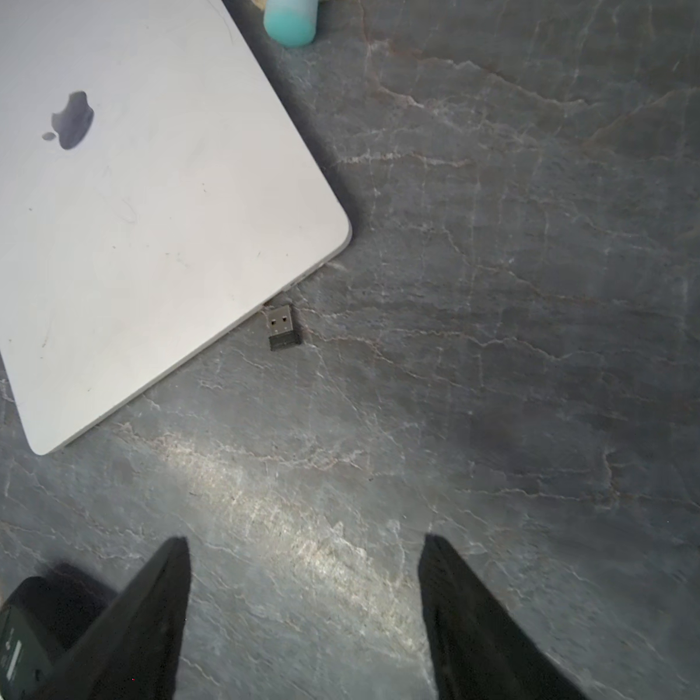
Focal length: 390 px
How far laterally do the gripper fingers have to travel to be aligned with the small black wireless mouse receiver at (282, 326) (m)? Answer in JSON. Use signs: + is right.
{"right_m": -0.010}
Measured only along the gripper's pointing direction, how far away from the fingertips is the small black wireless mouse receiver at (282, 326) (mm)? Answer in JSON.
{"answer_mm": 108}
